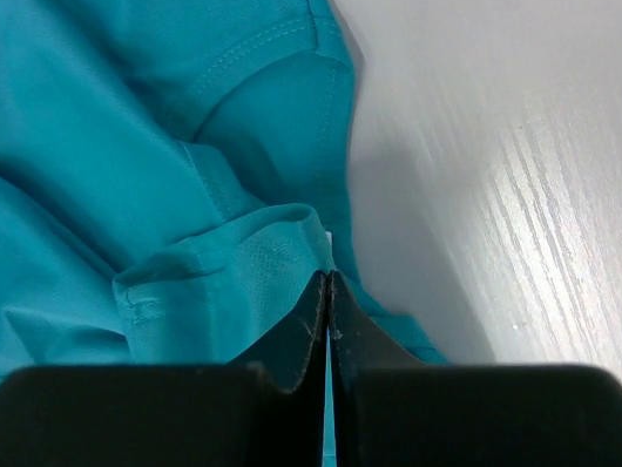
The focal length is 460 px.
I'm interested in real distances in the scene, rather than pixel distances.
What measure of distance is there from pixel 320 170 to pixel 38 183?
0.147 m

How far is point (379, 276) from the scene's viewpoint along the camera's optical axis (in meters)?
0.201

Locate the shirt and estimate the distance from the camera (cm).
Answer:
(99, 147), 21.5 cm

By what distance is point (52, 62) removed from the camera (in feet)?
0.681

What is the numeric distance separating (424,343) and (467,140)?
8.6cm

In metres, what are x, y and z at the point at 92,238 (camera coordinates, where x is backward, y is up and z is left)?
(-0.232, -0.003, 0.109)

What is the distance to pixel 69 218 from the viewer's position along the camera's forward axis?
23.4 centimetres

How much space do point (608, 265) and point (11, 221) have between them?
0.271m

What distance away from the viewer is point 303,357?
83mm

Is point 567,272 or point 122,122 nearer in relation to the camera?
point 567,272

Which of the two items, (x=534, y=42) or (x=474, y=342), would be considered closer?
(x=534, y=42)

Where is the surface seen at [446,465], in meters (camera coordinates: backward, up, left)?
(-0.031, -0.016, -0.009)

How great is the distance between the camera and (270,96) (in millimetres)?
191

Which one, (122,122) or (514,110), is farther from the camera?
(122,122)

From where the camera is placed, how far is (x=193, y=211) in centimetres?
20.5

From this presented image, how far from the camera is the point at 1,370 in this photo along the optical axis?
0.265 metres

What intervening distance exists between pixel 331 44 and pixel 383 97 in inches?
1.15

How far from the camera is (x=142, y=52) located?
0.203 m
